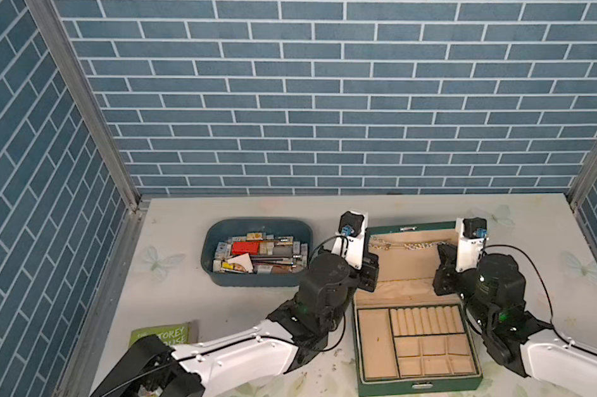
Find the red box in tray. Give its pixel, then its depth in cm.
(238, 247), 111.0 cm
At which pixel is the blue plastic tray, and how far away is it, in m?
(252, 251), 1.092 m
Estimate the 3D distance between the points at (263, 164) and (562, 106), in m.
0.721
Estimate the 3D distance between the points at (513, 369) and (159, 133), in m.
0.916
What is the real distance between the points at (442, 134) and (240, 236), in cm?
54.3
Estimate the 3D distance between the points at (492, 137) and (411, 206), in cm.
26.2
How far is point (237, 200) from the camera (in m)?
1.223
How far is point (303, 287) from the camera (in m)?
0.635
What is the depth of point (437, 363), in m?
0.894
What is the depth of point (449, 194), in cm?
127.5
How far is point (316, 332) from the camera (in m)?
0.682
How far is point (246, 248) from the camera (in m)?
1.087
